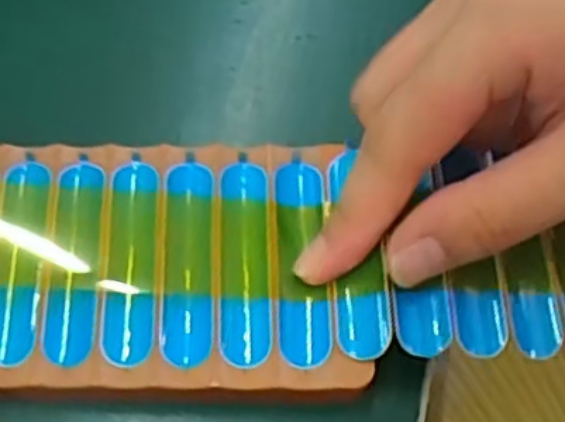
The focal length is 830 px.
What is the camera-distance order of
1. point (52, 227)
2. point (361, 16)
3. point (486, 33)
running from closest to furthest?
point (486, 33) → point (52, 227) → point (361, 16)

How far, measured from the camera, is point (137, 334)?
21.7 cm

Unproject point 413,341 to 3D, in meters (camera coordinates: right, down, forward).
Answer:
(0.033, 0.034, 0.215)

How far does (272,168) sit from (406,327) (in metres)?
0.062

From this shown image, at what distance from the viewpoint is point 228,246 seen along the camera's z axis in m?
0.228

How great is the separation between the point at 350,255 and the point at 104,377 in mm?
72

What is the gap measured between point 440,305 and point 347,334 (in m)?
0.025

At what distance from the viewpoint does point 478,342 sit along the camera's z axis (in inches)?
8.63

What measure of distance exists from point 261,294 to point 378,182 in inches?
1.70

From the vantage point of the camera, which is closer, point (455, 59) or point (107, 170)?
point (455, 59)

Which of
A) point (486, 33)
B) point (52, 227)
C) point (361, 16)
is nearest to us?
point (486, 33)

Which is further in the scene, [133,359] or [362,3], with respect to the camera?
[362,3]

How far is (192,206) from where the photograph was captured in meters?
0.231

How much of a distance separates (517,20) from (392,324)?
0.078 m

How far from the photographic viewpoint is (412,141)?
209 millimetres

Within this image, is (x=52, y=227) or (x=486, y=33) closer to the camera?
(x=486, y=33)

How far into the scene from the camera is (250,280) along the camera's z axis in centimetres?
22.4

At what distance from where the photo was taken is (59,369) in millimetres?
210

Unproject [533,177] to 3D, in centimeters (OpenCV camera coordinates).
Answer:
(5.9, -0.8, 20.4)

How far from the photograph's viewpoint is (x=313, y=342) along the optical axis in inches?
8.63

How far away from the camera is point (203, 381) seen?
0.211 m

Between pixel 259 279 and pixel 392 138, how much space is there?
51 mm

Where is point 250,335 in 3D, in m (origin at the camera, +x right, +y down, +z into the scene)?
(-0.009, 0.033, 0.219)
